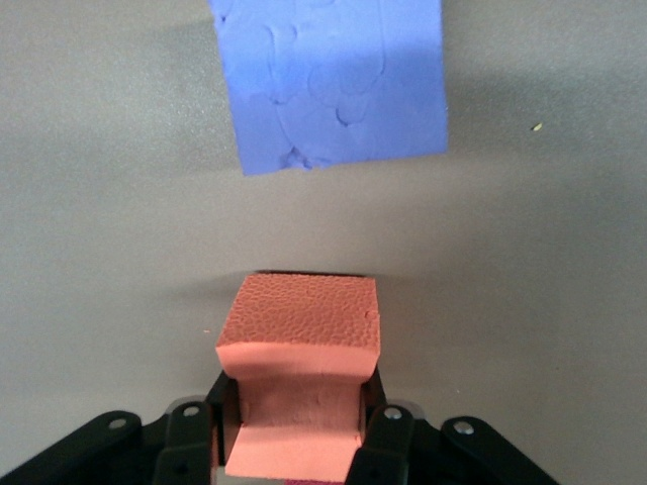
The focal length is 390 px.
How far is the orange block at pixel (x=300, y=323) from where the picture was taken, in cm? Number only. 14.4
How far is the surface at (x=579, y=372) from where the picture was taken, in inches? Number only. 8.0
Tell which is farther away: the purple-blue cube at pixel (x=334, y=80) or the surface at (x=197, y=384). surface at (x=197, y=384)
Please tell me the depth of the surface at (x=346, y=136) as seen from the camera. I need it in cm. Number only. 11.4
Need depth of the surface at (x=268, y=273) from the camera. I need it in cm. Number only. 19.3
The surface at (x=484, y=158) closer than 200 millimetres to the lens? yes
